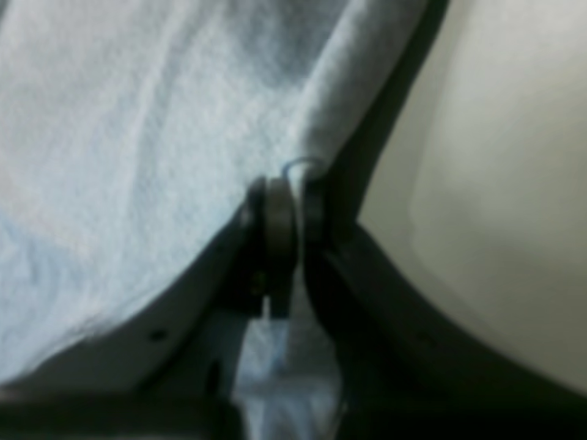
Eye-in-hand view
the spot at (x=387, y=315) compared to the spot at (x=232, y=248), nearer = the spot at (x=387, y=315)
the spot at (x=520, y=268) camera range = 3 inches
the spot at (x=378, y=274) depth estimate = 3 inches
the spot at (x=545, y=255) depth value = 3 inches
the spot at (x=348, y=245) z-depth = 3 inches
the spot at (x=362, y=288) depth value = 3 inches
